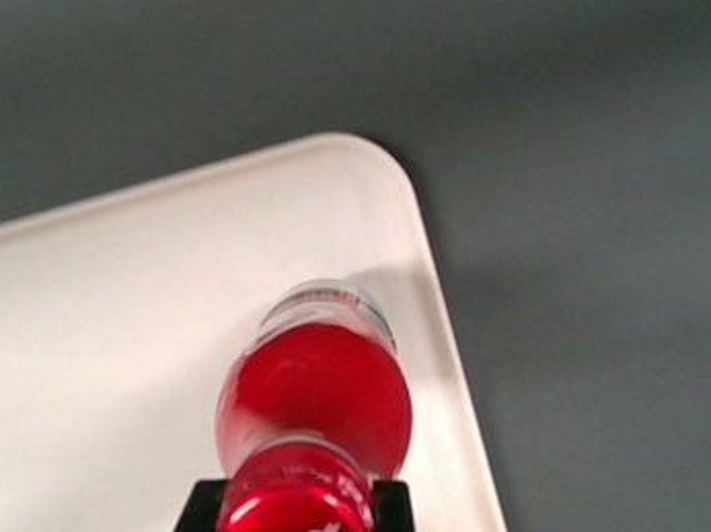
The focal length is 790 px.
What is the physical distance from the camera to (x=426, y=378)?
1.125 ft

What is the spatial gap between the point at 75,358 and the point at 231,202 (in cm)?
9.6

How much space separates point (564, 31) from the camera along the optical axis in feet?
1.10

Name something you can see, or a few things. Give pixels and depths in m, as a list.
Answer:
- coke bottle (313, 407): 0.178 m

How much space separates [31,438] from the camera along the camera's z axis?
1.130ft

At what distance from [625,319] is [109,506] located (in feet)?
0.78

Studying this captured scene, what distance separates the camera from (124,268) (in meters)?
0.34

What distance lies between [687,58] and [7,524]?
0.36 m

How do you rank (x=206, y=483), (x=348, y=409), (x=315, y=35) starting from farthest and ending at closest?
(x=315, y=35), (x=348, y=409), (x=206, y=483)

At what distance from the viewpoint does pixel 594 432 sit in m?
0.35

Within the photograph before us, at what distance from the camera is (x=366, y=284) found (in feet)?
1.12

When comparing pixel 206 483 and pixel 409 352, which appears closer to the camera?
pixel 206 483

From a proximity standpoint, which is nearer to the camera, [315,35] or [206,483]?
[206,483]

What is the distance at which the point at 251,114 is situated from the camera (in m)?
0.34

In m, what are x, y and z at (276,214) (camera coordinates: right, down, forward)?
(-0.034, -0.022, 0.338)

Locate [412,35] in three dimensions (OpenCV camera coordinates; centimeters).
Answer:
(2.4, -9.7, 33.4)

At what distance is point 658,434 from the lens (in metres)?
0.35

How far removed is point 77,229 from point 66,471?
0.350 feet
